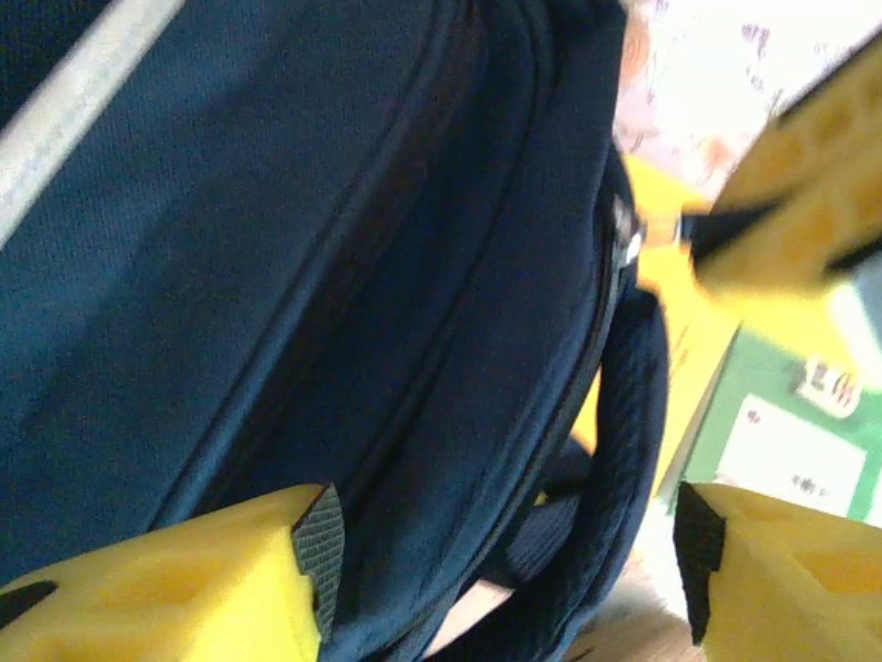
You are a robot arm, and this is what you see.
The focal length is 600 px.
Question: The bag at pixel [319, 230]: nearer than 0.04 m to the end effector's fingertips? (Y/N)
Answer: N

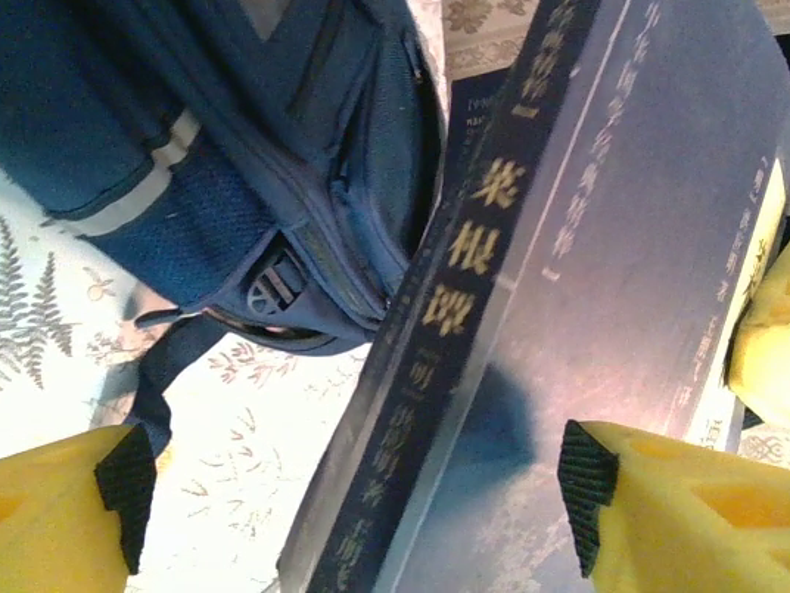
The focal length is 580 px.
Question: The book at pixel [584, 275]: nearer than 0.1 m to the end effector's fingertips? (Y/N)
Answer: Y

